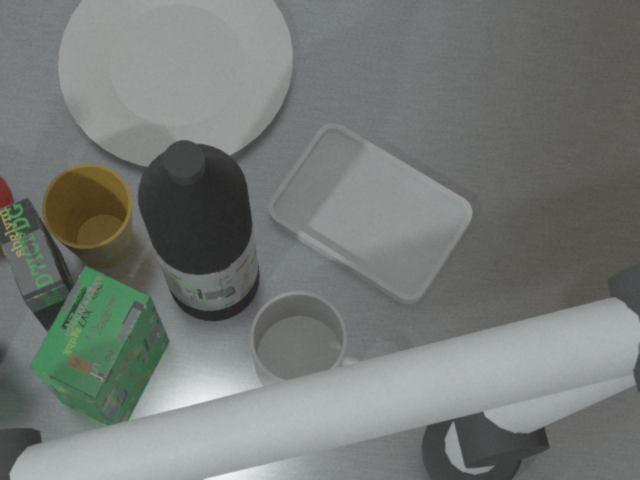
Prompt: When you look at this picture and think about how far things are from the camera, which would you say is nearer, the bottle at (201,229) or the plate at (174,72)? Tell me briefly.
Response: The bottle is closer to the camera.

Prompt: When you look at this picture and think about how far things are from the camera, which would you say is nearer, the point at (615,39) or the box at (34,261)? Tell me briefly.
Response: The box at (34,261) is closer to the camera.

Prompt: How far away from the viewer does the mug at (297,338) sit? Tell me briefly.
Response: 4.3 ft from the camera.

